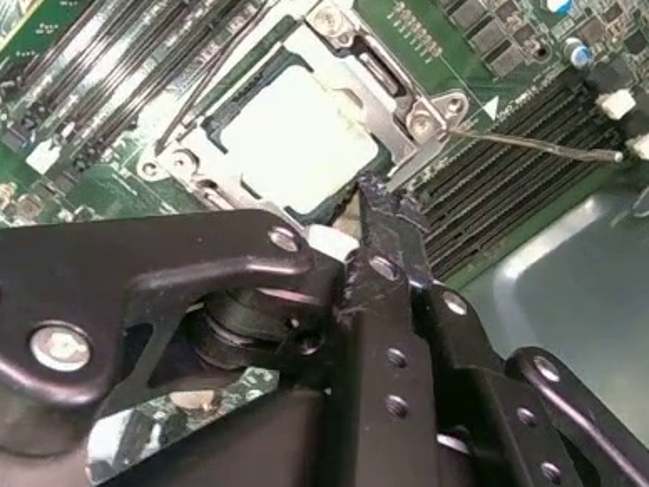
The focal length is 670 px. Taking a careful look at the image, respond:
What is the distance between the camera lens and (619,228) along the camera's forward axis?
23.3 centimetres

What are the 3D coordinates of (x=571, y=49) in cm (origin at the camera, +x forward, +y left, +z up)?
(21.7, -8.1, 6.3)

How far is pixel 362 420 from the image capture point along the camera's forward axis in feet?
0.25

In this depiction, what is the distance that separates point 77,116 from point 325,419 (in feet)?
0.58

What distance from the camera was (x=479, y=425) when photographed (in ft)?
0.30

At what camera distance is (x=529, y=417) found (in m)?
0.09

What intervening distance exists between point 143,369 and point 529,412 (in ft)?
0.18

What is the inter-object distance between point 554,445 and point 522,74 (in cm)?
16.3

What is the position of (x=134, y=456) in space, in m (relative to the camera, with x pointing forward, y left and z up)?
(0.322, 0.093, -0.104)

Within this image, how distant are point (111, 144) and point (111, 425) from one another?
158mm

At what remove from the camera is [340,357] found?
0.299 feet

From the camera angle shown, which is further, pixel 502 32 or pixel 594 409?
pixel 502 32

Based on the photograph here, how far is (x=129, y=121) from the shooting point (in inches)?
8.91

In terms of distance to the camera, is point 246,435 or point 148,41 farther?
point 148,41

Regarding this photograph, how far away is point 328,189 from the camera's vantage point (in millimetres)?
235

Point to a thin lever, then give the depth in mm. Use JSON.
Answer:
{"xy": [542, 144], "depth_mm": 234}

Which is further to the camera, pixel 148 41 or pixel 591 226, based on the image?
pixel 591 226

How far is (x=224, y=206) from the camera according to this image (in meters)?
0.24
